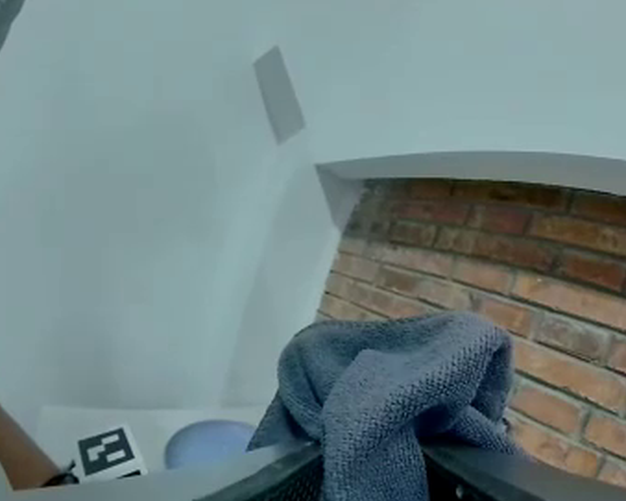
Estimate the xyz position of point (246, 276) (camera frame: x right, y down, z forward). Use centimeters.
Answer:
(-17.1, 6.3, 72.0)

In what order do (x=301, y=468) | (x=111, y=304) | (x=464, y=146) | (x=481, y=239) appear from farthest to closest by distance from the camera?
(x=111, y=304) → (x=481, y=239) → (x=464, y=146) → (x=301, y=468)

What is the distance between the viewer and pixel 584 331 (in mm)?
295

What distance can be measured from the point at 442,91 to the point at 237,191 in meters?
0.526

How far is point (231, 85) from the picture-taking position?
72.9 centimetres

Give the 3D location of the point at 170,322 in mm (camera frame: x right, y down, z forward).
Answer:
(-343, 160, 634)

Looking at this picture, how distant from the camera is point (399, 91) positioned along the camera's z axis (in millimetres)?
557

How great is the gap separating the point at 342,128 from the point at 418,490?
2.306 ft

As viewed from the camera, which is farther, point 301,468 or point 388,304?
point 388,304

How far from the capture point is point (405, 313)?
0.565m

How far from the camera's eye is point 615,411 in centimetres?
21.4

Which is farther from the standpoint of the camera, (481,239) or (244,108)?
(244,108)

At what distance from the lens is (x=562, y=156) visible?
11.46 inches

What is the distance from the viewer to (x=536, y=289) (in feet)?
1.240

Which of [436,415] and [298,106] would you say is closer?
[436,415]

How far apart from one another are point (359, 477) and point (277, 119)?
0.847m

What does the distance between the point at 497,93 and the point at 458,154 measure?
130 millimetres

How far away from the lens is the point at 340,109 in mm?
658

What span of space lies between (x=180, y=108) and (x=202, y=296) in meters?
0.474

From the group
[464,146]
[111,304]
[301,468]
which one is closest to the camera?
[301,468]

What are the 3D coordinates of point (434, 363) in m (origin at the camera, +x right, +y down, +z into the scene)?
(0.039, 0.036, 0.080)

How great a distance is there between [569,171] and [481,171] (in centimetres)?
15.7

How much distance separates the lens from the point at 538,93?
0.334m
